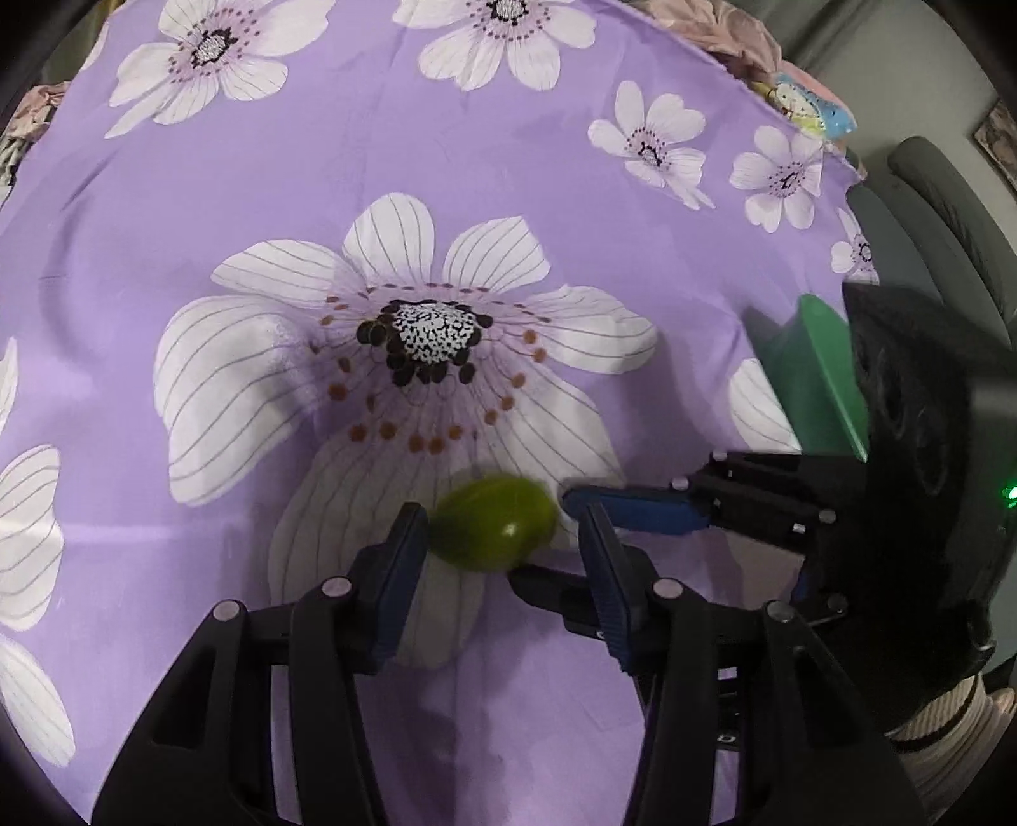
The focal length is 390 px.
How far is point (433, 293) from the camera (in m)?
0.165
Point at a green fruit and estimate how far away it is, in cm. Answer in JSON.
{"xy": [496, 520], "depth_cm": 12.0}
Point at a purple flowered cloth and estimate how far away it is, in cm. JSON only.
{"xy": [326, 262], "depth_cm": 16.6}
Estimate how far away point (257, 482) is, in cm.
9.6
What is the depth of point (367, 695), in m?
0.098
